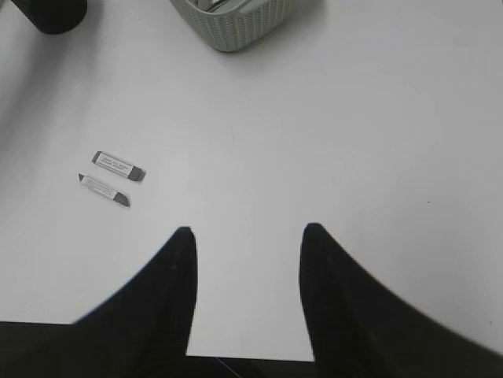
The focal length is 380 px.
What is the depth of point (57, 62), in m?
0.50
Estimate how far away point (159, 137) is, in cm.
46.0
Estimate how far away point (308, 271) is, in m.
0.11
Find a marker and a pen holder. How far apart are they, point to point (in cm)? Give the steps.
Marker: pixel (88, 181), depth ≈ 43.5 cm
Pen holder: pixel (228, 31), depth ≈ 42.5 cm
Difference in the image plane ≈ 22.8 cm
Depth difference = 43.5 − 42.5 = 1.0 cm
Straight-line distance = √(difference in the image plane² + depth difference²) = √(22.8² + 1.0²) = 22.8 cm
